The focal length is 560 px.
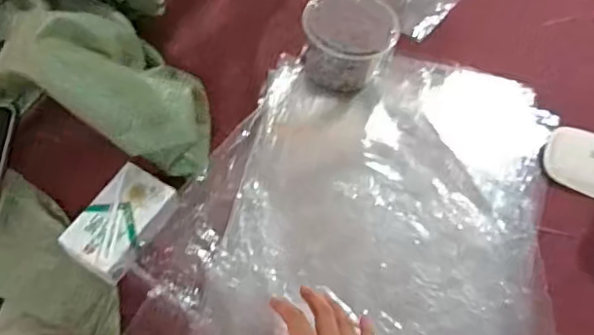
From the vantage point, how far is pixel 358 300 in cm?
57.3

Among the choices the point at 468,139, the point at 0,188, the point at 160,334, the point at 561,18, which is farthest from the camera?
the point at 561,18

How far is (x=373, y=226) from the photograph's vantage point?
60.9 centimetres

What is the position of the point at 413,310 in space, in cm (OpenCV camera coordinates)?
(11.7, 14.3, 56.8)

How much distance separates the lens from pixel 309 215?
60.9 cm

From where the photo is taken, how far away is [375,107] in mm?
678

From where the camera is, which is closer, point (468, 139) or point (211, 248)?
point (211, 248)

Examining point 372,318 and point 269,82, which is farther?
point 269,82

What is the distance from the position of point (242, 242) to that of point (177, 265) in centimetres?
7.0

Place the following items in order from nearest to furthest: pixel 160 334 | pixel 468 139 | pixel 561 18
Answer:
pixel 160 334
pixel 468 139
pixel 561 18

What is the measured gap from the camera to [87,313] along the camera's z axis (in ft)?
1.80

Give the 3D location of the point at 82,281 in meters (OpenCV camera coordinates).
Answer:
(-0.213, 0.113, 0.556)

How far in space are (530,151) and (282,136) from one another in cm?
29.3

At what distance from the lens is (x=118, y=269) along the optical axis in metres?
0.55

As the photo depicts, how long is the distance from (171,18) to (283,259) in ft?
1.20

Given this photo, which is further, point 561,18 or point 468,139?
point 561,18

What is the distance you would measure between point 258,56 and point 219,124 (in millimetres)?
119

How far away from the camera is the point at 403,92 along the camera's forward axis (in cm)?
69.1

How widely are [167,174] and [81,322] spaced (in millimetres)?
170

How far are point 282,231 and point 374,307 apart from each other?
122 millimetres

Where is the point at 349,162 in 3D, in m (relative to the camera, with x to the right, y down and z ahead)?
(0.060, -0.006, 0.639)

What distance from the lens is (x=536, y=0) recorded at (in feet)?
2.52

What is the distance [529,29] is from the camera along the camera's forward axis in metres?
0.75
